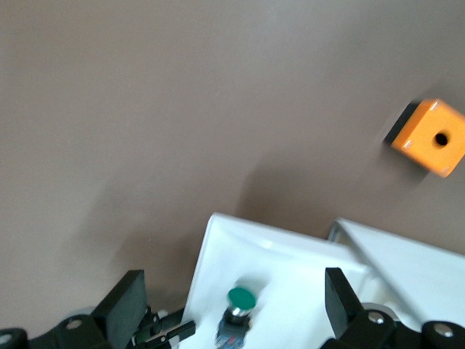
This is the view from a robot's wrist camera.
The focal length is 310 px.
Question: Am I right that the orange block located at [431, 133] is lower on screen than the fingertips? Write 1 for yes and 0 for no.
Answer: 0

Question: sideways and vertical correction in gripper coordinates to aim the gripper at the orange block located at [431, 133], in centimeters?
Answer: Right by 24.4 cm; up by 7.0 cm

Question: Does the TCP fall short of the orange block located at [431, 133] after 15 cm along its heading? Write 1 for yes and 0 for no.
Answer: 1

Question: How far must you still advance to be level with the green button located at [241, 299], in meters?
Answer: 0.202 m

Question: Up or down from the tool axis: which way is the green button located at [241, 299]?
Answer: Down

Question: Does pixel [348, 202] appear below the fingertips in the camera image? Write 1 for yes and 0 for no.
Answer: 0

